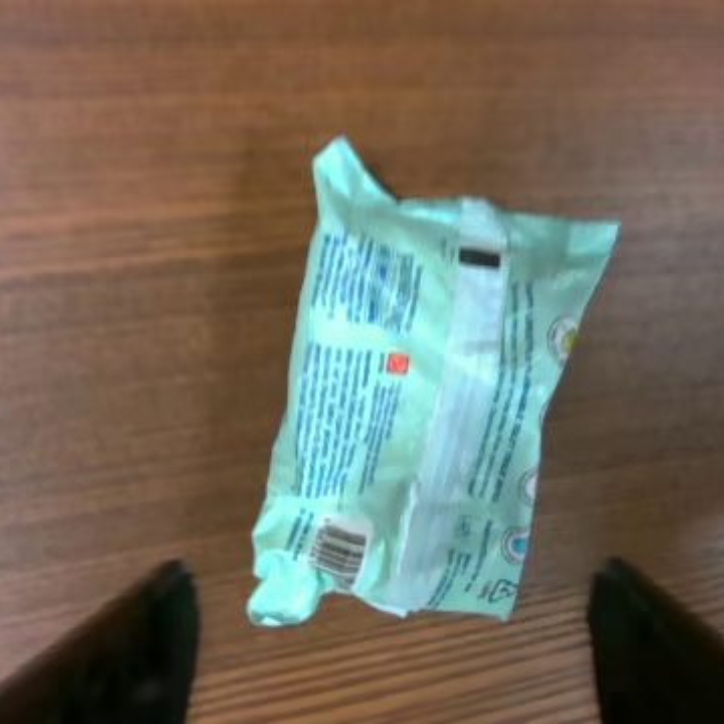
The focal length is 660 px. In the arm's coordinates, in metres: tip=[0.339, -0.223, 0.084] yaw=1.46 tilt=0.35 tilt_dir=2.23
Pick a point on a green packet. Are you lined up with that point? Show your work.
Green packet: pixel (411, 284)
Going straight down, the gripper lands at: (307, 411)
Offset right in the picture ≈ 0.019 m
Offset up in the picture ≈ 0.039 m
Picture right, in the arm's axes = (cos(yaw), sin(yaw)) = (cos(1.46), sin(1.46)) = (0.111, 0.994)
Picture up, in the arm's axes = (-sin(yaw), cos(yaw)) = (-0.994, 0.111)
Move = offset right × picture right + offset up × picture up = 0.019 × (0.111, 0.994) + 0.039 × (-0.994, 0.111) = (-0.037, 0.023) m
New position = tip + move = (0.339, -0.223) + (-0.037, 0.023) = (0.302, -0.200) m
Distance to move = √((-0.037)² + 0.023²) = 0.044 m
Lined up (within 0.02 m)? 0.044 ≥ 0.02, so no
